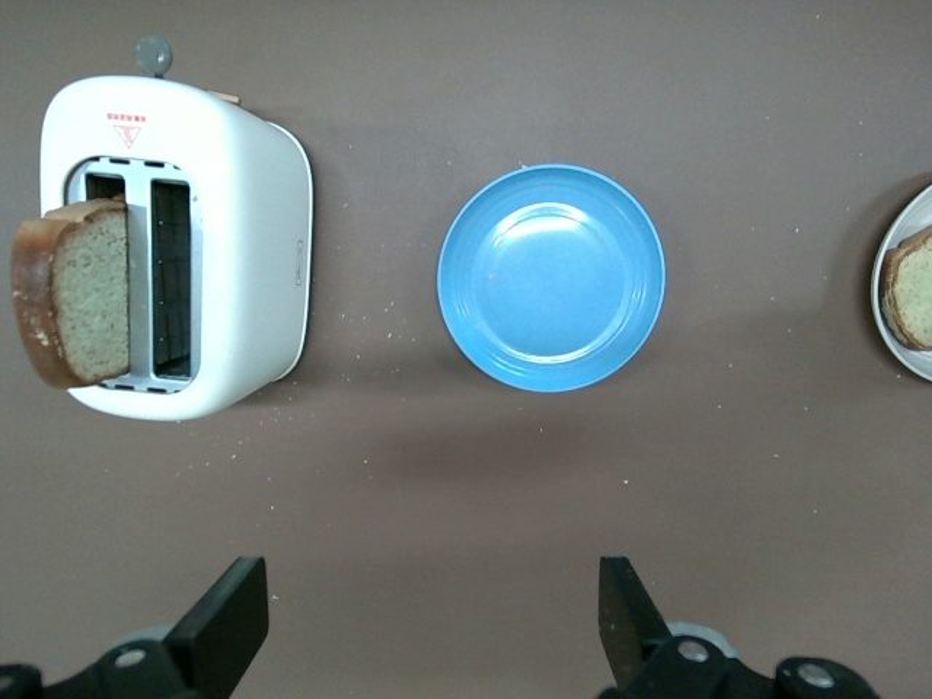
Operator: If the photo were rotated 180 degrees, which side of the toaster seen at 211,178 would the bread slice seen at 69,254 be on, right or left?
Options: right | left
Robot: right
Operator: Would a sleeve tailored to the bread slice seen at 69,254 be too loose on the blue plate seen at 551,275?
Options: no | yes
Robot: no
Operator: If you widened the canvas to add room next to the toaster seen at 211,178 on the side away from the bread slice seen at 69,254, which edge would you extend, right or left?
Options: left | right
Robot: right
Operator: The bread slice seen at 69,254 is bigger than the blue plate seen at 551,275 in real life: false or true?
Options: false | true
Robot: false
